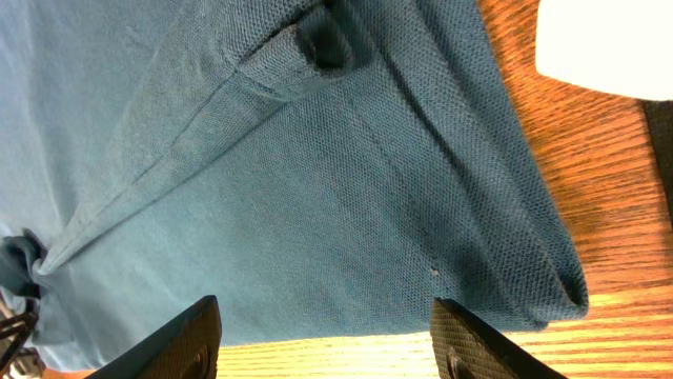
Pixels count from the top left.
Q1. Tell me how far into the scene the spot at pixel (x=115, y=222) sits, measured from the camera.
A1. About 23.9 cm

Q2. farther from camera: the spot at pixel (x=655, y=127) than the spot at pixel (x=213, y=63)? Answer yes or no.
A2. No

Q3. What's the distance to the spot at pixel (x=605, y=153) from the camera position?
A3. About 8.3 cm

